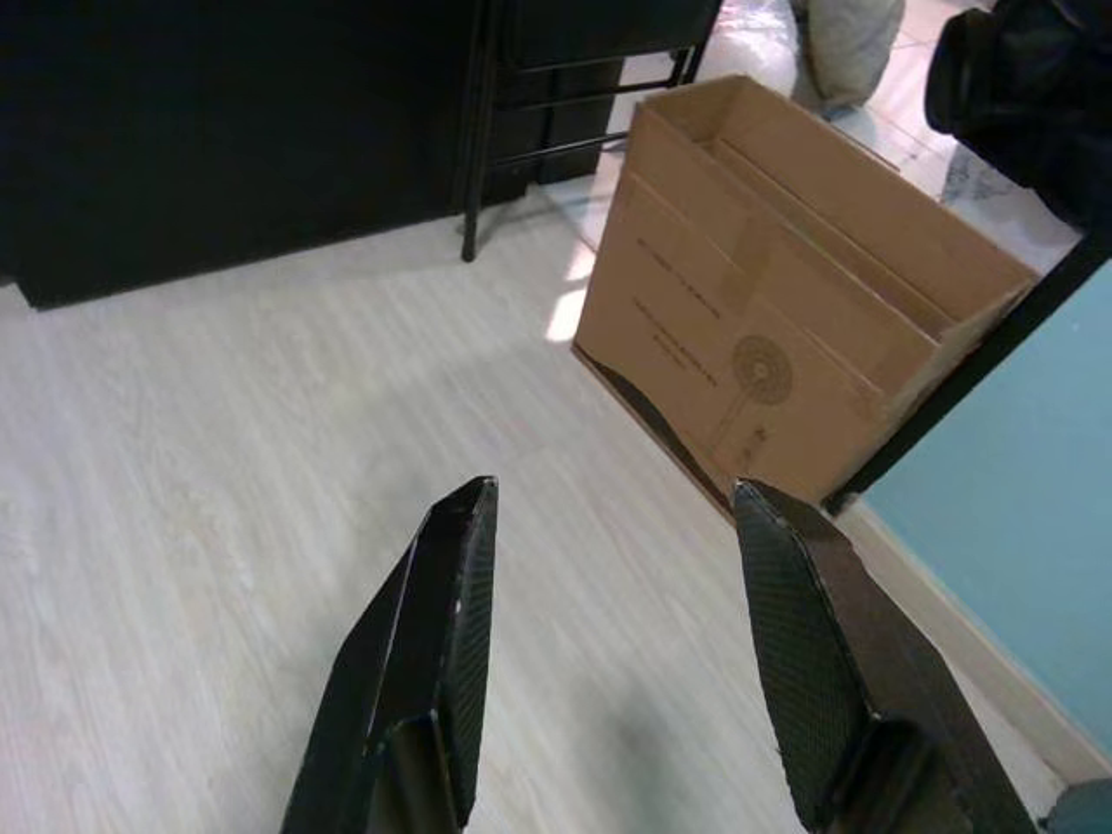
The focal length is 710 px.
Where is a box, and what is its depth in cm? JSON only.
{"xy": [791, 330], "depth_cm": 73.5}
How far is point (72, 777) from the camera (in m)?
0.647
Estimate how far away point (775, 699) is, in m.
0.090
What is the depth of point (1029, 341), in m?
0.686
